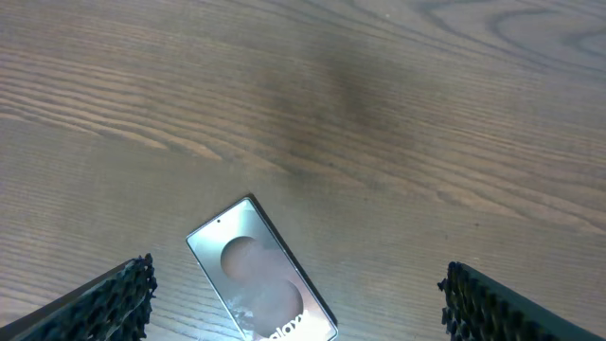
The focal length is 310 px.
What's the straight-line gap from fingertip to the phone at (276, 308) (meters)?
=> Around 0.230 m.
